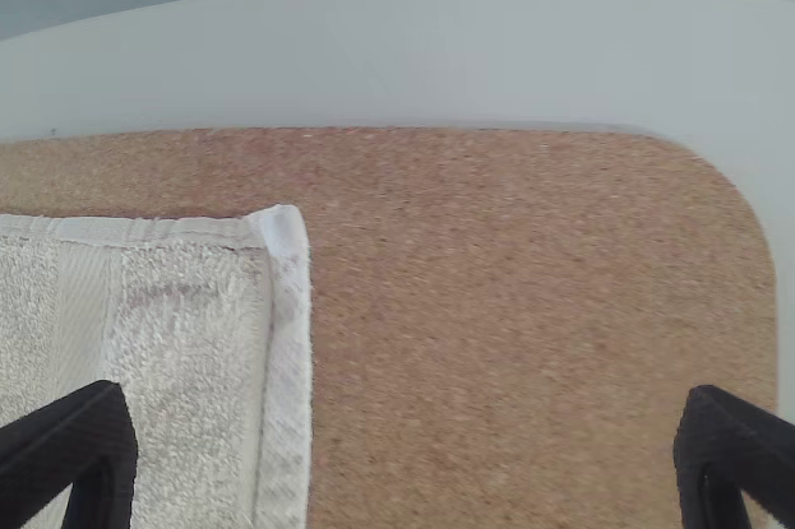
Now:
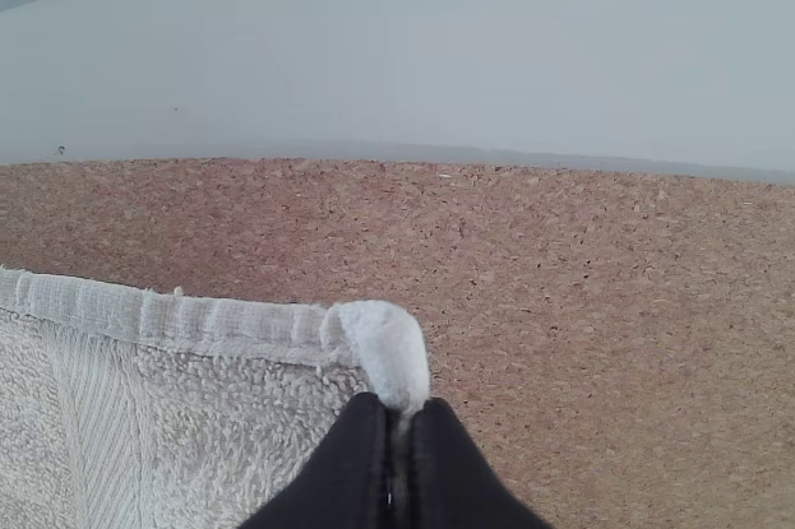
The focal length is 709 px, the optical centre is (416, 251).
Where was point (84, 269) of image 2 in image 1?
[63, 211]
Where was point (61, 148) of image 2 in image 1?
[53, 130]
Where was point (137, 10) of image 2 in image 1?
[112, 30]
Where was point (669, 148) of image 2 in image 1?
[484, 109]
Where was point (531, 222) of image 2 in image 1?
[366, 164]
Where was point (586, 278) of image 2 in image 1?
[407, 203]
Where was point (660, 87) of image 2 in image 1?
[480, 64]
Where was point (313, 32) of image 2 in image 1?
[231, 42]
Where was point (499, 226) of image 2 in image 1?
[343, 168]
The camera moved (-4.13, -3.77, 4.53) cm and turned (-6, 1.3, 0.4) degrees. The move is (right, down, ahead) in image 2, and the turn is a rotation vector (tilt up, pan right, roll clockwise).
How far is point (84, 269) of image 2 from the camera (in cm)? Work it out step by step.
Match in image 1: (63, 211)
Lens distortion: too large to triangulate
Depth ≈ 15.6 cm
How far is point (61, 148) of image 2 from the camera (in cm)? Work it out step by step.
Match in image 1: (53, 130)
Lens distortion: too large to triangulate
Depth ≈ 16.6 cm
